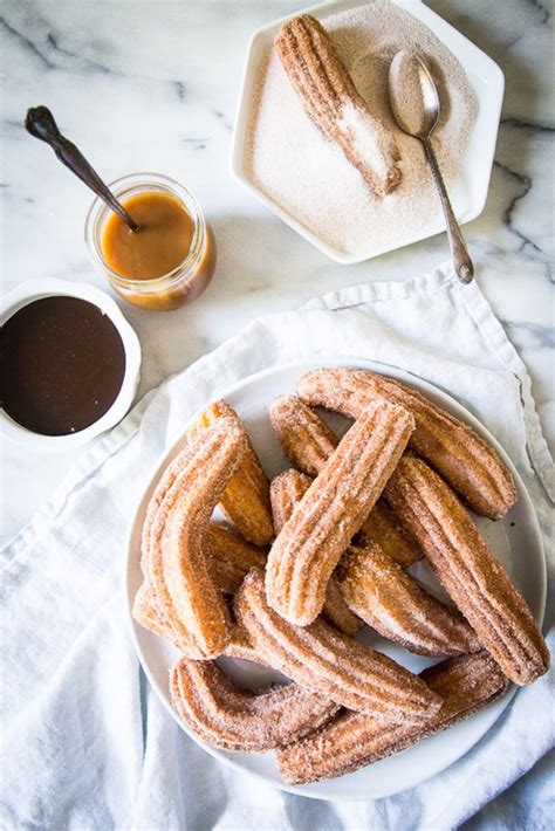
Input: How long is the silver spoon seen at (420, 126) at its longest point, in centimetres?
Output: It comes to about 14.8 centimetres.
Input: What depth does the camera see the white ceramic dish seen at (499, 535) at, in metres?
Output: Maybe 0.754 metres.
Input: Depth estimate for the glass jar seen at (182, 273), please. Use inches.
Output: The glass jar seen at (182, 273) sits about 29.9 inches away.
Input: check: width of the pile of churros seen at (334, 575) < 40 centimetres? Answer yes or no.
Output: yes
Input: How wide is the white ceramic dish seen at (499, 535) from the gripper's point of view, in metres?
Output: 0.257 metres
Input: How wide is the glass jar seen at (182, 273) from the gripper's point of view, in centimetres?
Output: Around 6.9 centimetres across.
